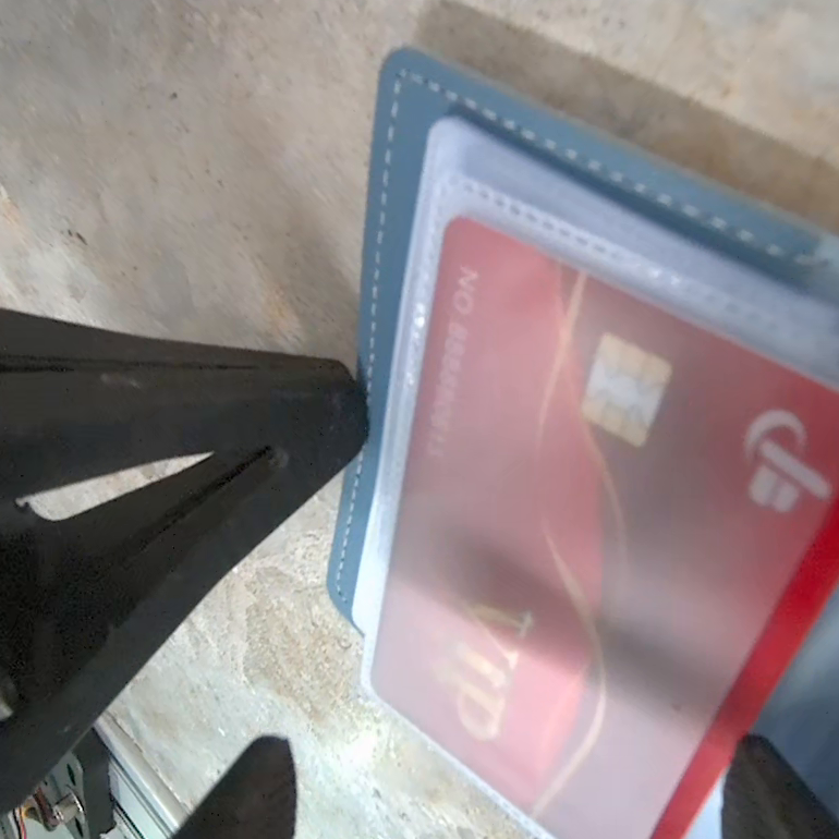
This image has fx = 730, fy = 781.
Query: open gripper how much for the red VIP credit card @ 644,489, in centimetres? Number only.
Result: 5.5
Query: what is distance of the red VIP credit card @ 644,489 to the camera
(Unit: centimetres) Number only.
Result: 8.7
